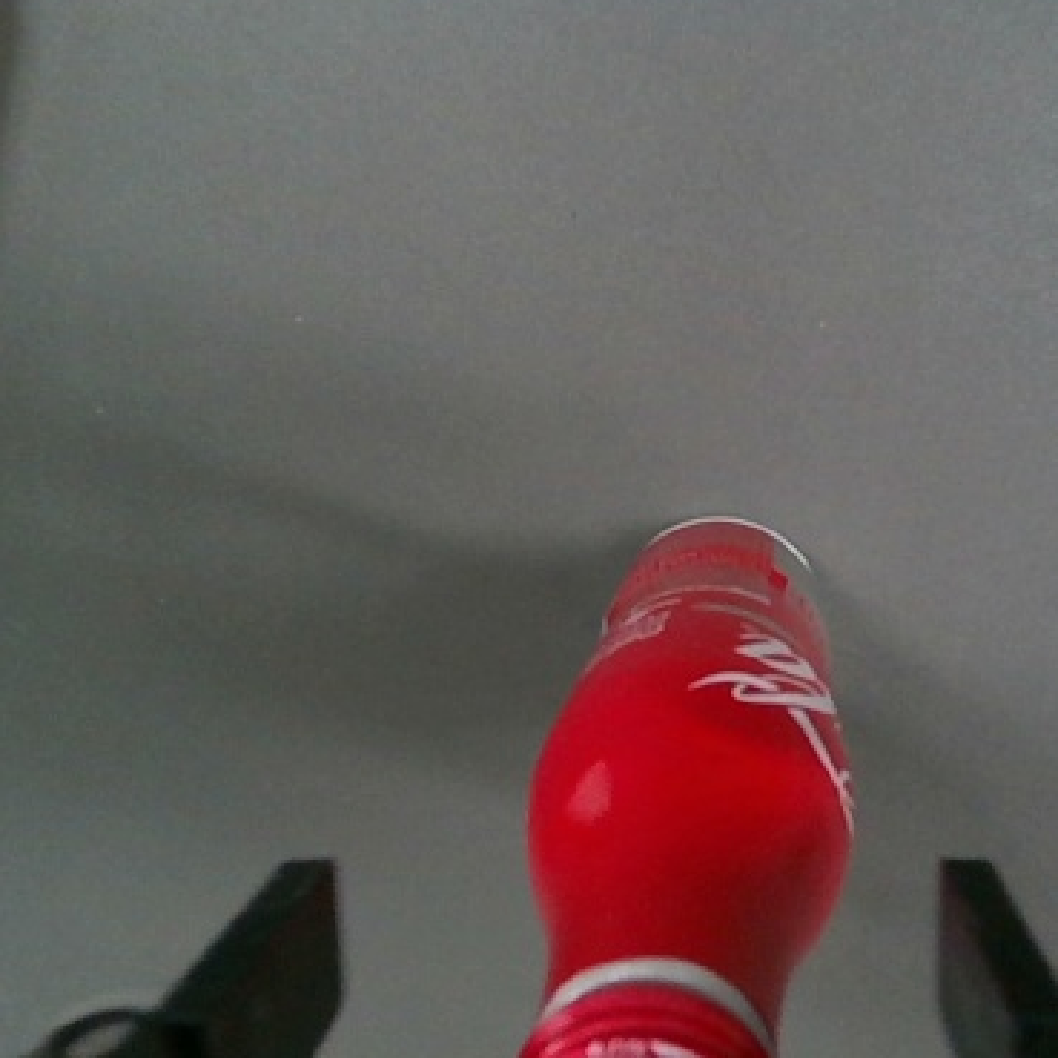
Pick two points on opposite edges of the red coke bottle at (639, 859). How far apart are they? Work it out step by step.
Real size ≈ 4.2 cm
Opposite edges: (531, 848), (839, 880)
Size in pixels = √((839 - 531)² + (880 - 848)²) = 310 px
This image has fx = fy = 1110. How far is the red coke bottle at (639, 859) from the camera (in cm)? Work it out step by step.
Depth = focal length · real size / size in pixels = 1110 · 4.2 / 310 = 15.0 cm
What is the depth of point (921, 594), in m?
0.284
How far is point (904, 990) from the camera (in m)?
0.308
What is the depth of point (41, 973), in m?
0.314
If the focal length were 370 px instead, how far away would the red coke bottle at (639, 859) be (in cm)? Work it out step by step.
Depth = focal length · real size / size in pixels = 370 · 4.2 / 310 = 5.0 cm
